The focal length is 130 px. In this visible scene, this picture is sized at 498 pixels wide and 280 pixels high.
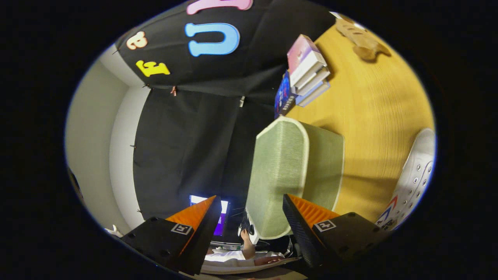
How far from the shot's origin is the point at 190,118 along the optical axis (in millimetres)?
1054

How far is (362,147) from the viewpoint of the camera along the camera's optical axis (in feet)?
0.640

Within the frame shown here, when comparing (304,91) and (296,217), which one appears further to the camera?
(304,91)

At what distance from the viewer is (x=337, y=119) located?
0.926 feet

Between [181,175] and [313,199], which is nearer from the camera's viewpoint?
[313,199]

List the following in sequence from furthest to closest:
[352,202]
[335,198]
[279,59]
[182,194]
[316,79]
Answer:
[182,194], [279,59], [316,79], [335,198], [352,202]

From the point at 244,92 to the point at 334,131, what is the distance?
35.69 inches

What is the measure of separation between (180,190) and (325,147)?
123.5 cm

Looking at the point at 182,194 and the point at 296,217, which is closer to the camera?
the point at 296,217

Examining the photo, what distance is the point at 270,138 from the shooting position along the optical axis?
0.868 ft

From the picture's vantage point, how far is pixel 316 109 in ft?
1.239

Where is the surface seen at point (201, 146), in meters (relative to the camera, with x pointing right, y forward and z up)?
(-0.444, 1.046, -0.010)

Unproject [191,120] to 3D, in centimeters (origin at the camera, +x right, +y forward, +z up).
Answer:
(-55.6, 105.3, 25.8)

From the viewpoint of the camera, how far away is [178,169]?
1.016 m

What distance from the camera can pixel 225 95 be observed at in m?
1.051

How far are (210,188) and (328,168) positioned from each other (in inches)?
40.76

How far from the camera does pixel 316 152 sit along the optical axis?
0.234 m

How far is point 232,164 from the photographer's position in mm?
1060

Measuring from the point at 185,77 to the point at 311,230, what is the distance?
1.256m

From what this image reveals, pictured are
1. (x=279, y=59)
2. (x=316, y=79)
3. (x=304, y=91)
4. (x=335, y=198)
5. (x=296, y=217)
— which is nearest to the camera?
(x=296, y=217)

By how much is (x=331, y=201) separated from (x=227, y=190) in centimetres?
96.7

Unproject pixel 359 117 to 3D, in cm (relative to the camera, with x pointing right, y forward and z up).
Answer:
(23.8, 20.4, 6.9)

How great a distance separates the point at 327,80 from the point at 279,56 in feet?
1.403
